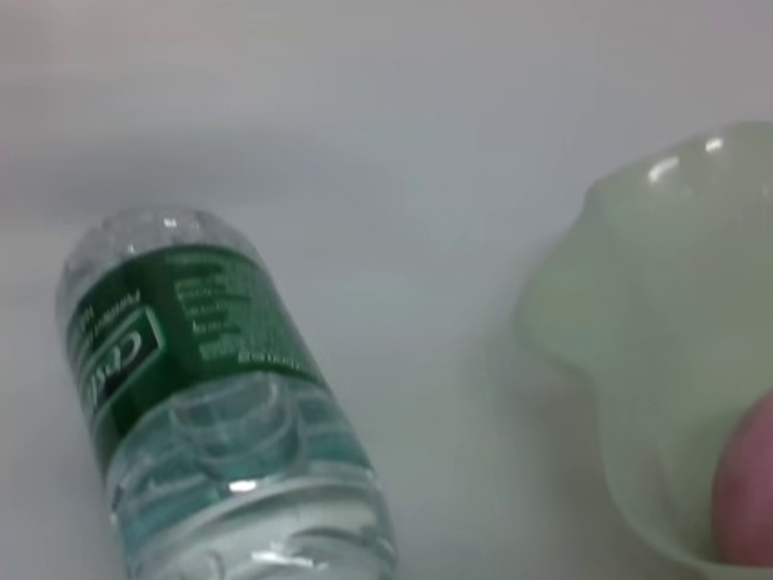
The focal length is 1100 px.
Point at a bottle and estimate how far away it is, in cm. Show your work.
Location: (248, 515)
Endpoints: (128, 566), (377, 489)
Span in the image = √((377 − 128)² + (566 − 489)²) = 261 px
Actual span ≈ 5.6 cm
Depth = focal length × actual span ÷ span in the image = 1100 × 5.6 ÷ 261 = 23.6 cm
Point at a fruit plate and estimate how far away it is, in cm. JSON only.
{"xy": [755, 254], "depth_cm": 33.9}
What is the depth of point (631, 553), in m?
0.288
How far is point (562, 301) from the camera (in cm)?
28.9
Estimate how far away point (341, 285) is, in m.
0.371
